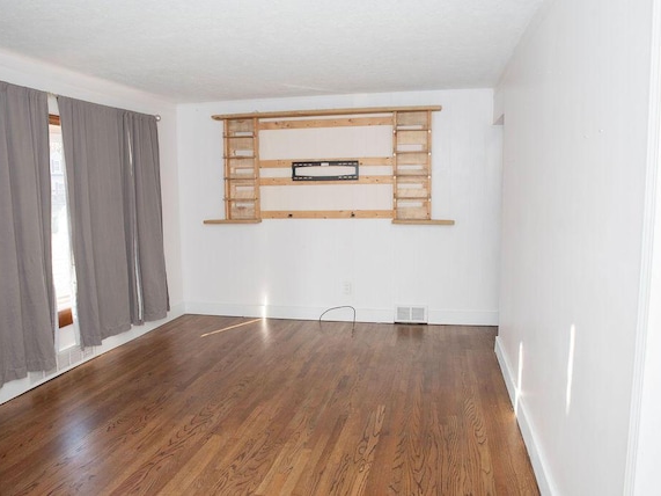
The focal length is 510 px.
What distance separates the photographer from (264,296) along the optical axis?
580cm

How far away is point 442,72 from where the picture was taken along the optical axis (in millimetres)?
4438

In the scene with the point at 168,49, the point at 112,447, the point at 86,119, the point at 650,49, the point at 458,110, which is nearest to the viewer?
the point at 650,49

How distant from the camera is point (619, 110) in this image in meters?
1.52

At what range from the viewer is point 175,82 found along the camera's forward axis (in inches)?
181

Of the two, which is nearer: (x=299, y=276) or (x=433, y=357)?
(x=433, y=357)

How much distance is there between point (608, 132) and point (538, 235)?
1190 mm

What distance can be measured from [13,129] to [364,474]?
316cm

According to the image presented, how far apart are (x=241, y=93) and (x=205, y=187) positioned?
122 centimetres

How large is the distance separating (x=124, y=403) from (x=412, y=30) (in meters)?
3.11

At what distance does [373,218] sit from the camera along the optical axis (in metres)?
5.46

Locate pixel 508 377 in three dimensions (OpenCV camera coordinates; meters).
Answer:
(1.27, 0.92, 3.69)

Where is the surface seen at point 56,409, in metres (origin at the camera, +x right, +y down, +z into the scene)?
(-1.82, 1.07, 3.38)

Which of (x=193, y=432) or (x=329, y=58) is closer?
(x=193, y=432)

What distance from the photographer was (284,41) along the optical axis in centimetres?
340

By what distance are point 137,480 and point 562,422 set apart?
6.61ft

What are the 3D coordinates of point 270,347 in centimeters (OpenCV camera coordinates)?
(-55, 91, 471)

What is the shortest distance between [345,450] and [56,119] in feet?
10.9

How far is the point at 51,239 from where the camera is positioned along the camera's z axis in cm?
384

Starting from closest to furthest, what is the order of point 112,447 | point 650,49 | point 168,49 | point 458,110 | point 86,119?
1. point 650,49
2. point 112,447
3. point 168,49
4. point 86,119
5. point 458,110

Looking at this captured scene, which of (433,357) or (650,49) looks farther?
(433,357)

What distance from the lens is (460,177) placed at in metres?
5.26

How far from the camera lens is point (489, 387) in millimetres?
3716
